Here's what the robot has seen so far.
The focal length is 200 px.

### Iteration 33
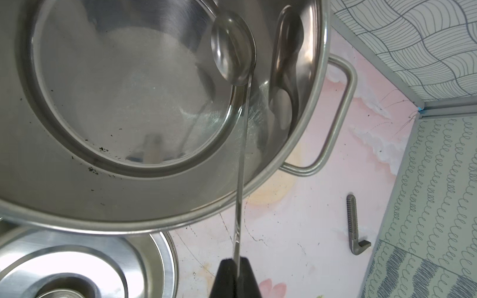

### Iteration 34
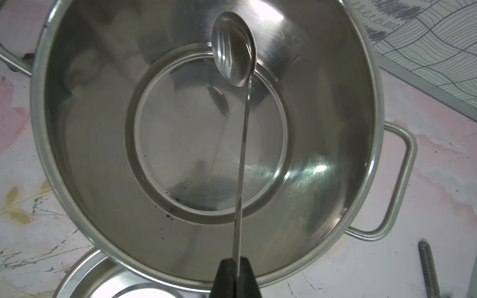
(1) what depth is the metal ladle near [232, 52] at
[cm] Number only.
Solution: 22.1
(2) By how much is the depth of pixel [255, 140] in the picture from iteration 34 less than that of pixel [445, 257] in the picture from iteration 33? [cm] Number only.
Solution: 9.0
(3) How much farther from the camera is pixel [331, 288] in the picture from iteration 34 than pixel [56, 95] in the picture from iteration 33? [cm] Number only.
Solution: 11.2
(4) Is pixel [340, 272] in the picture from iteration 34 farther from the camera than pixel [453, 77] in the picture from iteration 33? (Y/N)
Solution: N
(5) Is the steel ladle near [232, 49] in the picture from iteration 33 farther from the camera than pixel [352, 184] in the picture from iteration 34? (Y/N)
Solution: Y
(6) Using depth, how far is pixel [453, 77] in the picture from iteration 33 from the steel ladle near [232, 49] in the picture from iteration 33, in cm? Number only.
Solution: 50.8
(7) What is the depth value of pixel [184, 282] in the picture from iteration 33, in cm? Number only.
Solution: 29.1
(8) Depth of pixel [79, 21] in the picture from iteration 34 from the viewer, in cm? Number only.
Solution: 14.4
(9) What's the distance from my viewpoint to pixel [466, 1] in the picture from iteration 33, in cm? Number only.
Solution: 30.8
